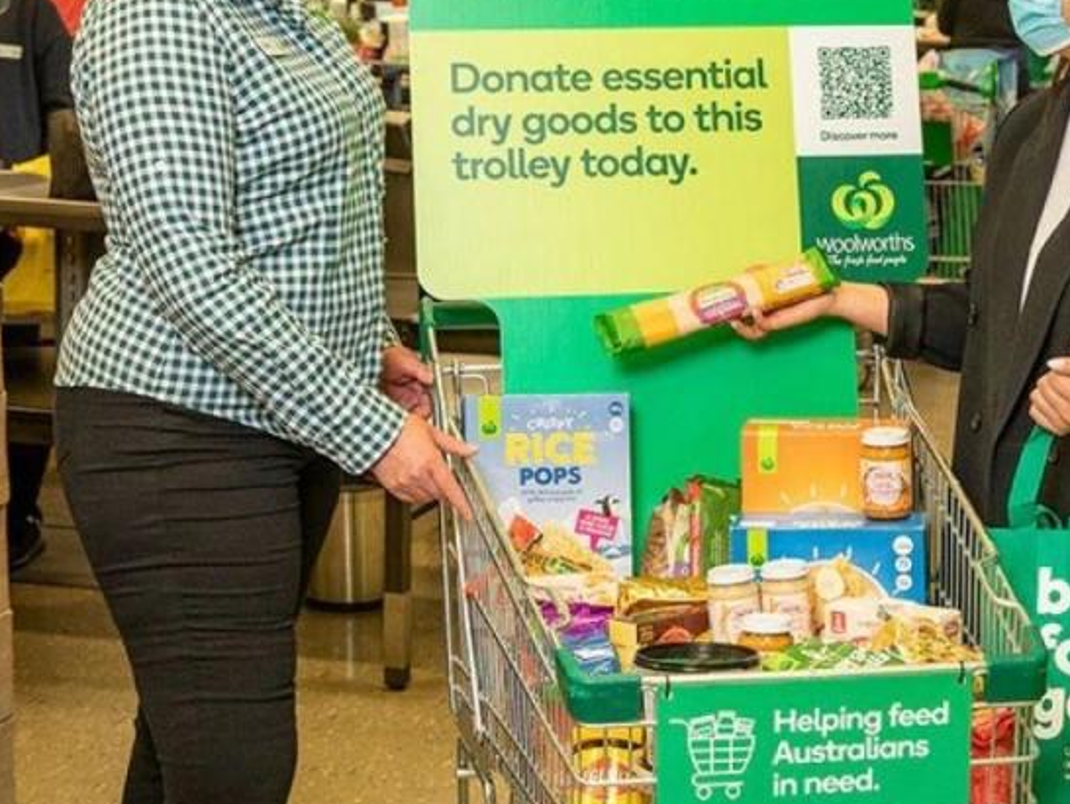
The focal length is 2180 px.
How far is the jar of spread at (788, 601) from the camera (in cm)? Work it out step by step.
Endpoints: (792, 558), (797, 640)
True size ~ 8.3 cm
Size in the image = sqrt((797 - 792)**2 + (640 - 558)**2) = 82 px
Depth = focal length * true size / size in the image = 2180 * 8.3 / 82 = 220.7 cm
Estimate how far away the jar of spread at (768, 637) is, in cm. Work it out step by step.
Endpoints: (736, 637), (793, 637)
True size ~ 5.6 cm
Size in the image = 793 - 736 = 57 px
Depth = focal length * true size / size in the image = 2180 * 5.6 / 57 = 214.2 cm
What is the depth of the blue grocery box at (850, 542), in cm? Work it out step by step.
Endpoints: (729, 557), (929, 557)
True size ~ 21.7 cm
Size in the image = 929 - 729 = 200 px
Depth = focal length * true size / size in the image = 2180 * 21.7 / 200 = 236.5 cm
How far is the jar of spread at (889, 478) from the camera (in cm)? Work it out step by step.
Endpoints: (886, 424), (886, 520)
True size ~ 10.5 cm
Size in the image = 520 - 424 = 96 px
Depth = focal length * true size / size in the image = 2180 * 10.5 / 96 = 238.4 cm
